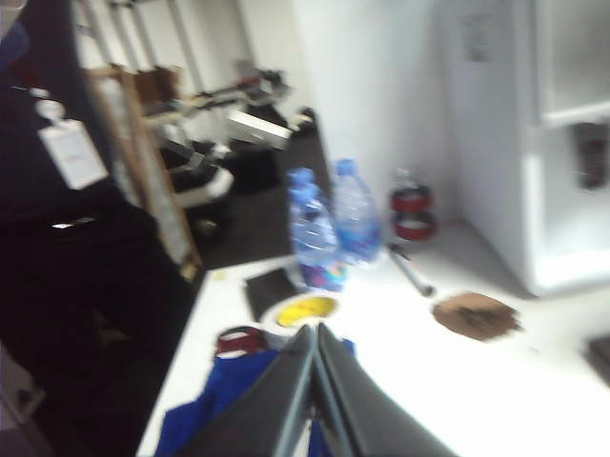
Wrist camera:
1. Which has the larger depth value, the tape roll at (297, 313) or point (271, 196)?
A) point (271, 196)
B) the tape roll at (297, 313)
A) point (271, 196)
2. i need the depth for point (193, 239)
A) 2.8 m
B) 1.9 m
A) 2.8 m
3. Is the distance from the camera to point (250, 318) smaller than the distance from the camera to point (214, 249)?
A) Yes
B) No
A) Yes
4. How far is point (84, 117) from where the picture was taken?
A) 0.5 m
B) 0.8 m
B) 0.8 m
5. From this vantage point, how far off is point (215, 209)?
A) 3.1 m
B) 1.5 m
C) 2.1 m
A) 3.1 m
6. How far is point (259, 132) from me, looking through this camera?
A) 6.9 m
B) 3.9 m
B) 3.9 m
